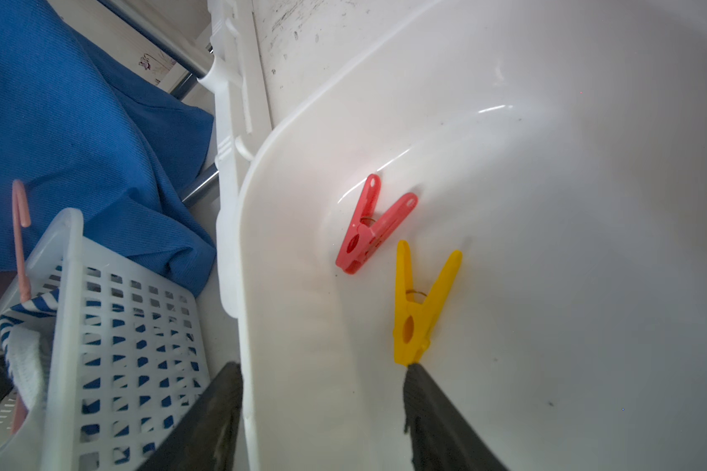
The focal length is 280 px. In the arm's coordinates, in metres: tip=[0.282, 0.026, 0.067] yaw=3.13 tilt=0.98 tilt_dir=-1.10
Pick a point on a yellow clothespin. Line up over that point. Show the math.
Yellow clothespin: pixel (415, 317)
Spot straight below the gripper: (390, 365)
Gap right in the image ≈ 0.018 m
Gap up in the image ≈ 0.020 m
Image right, in the arm's axes = (cos(yaw), sin(yaw)) = (cos(3.13), sin(3.13)) = (-1.000, 0.012)
Image up, in the arm's axes = (-sin(yaw), cos(yaw)) = (-0.012, -1.000)
Move = gap right × image right + gap up × image up = 0.018 × (-1.000, 0.012) + 0.020 × (-0.012, -1.000) = (-0.018, -0.020) m
Target = tip + move = (0.282, 0.026) + (-0.018, -0.020) = (0.264, 0.006) m
Distance to move = √((-0.018)² + (-0.020)²) = 0.027 m
Already lined up (within 0.02 m)? 0.027 ≥ 0.02, so no
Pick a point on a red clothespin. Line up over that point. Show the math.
Red clothespin: pixel (368, 231)
Spot straight below the gripper: (390, 365)
Gap right in the image ≈ -0.003 m
Gap up in the image ≈ 0.063 m
Image right, in the arm's axes = (cos(yaw), sin(yaw)) = (cos(3.13), sin(3.13)) = (-1.000, 0.012)
Image up, in the arm's axes = (-sin(yaw), cos(yaw)) = (-0.012, -1.000)
Move = gap right × image right + gap up × image up = -0.003 × (-1.000, 0.012) + 0.063 × (-0.012, -1.000) = (0.002, -0.063) m
Target = tip + move = (0.282, 0.026) + (0.002, -0.063) = (0.284, -0.037) m
Distance to move = √(0.002² + (-0.063)²) = 0.063 m
Already lined up (within 0.02 m)? 0.063 ≥ 0.02, so no
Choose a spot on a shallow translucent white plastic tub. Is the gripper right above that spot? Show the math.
Shallow translucent white plastic tub: pixel (530, 106)
Spot straight below the gripper: (390, 365)
Gap right in the image ≈ 0.081 m
Gap up in the image ≈ 0.108 m
Image right, in the arm's axes = (cos(yaw), sin(yaw)) = (cos(3.13), sin(3.13)) = (-1.000, 0.012)
Image up, in the arm's axes = (-sin(yaw), cos(yaw)) = (-0.012, -1.000)
Move = gap right × image right + gap up × image up = 0.081 × (-1.000, 0.012) + 0.108 × (-0.012, -1.000) = (-0.082, -0.107) m
Target = tip + move = (0.282, 0.026) + (-0.082, -0.107) = (0.200, -0.081) m
Distance to move = √((-0.082)² + (-0.107)²) = 0.135 m
Lined up (within 0.02 m)? 0.135 ≥ 0.02, so no
